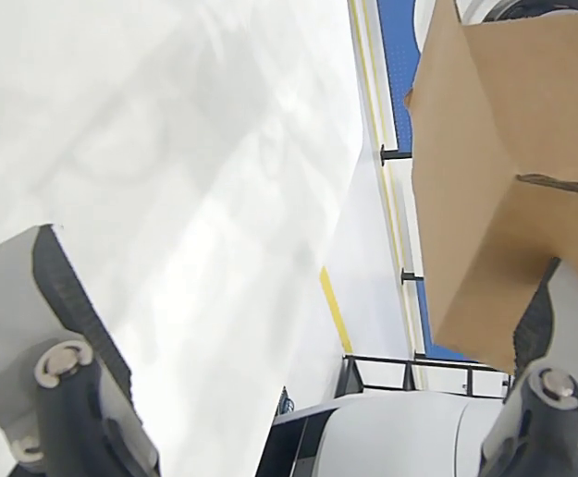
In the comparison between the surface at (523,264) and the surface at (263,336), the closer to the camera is the surface at (523,264).
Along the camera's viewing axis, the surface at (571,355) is 9 centimetres out.
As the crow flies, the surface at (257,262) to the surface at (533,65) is 28 centimetres.
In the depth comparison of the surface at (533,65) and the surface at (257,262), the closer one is the surface at (533,65).
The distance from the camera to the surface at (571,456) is 7 centimetres.
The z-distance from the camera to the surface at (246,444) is 37 centimetres.
